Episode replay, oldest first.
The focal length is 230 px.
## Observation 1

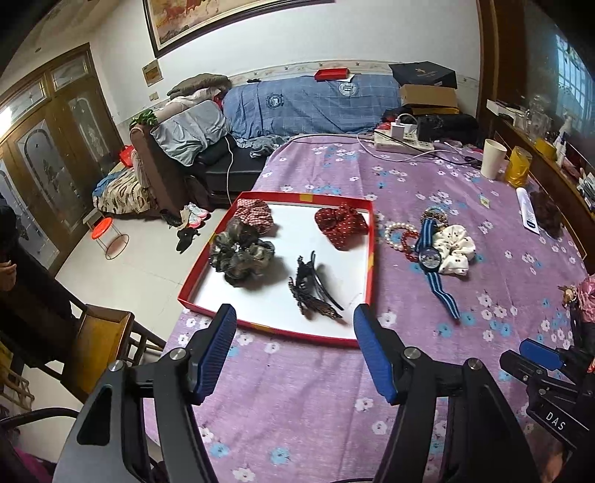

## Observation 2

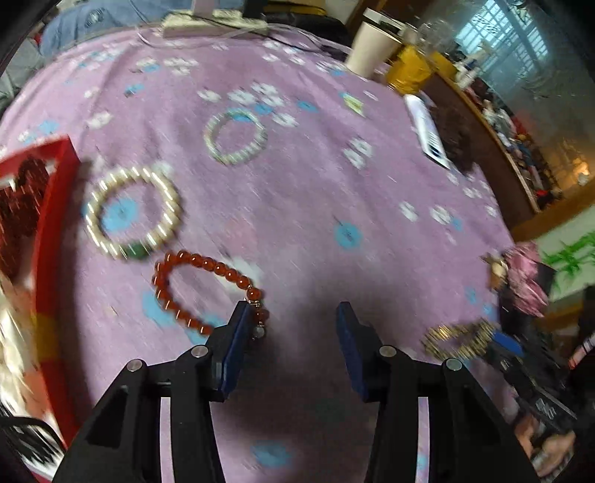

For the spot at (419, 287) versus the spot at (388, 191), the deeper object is the spot at (388, 191).
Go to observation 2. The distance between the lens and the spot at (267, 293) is 136 millimeters.
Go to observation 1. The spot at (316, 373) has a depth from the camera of 248 millimeters.
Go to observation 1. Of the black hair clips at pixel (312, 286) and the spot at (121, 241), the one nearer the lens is the black hair clips at pixel (312, 286).
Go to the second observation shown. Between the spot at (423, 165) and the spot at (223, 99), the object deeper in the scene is the spot at (423, 165).
